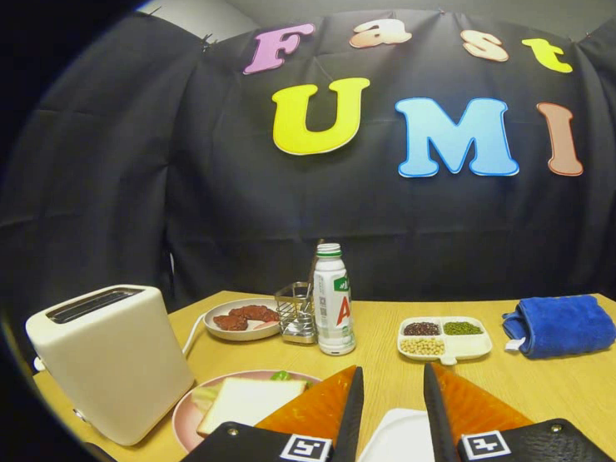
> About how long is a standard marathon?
About 42.2 kilometres
> What's the range from the camera to the towel at pixel 561,325, in cm?
Maybe 24.4 centimetres.
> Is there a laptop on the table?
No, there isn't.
> Need depth of the spot at pixel 603,383 from the camera. Measure in cm.
13.0 centimetres or so.
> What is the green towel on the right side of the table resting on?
The towel is blue, not green, and it is resting on the wooden-looking tabletop.
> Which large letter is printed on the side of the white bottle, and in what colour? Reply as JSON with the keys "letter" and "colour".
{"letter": "A", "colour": "red"}
